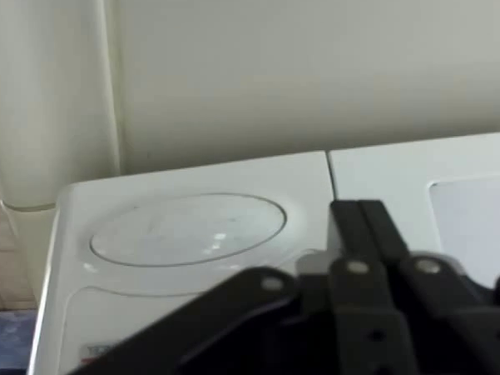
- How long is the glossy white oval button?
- 6.4 centimetres
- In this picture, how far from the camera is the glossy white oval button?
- 19.7 centimetres
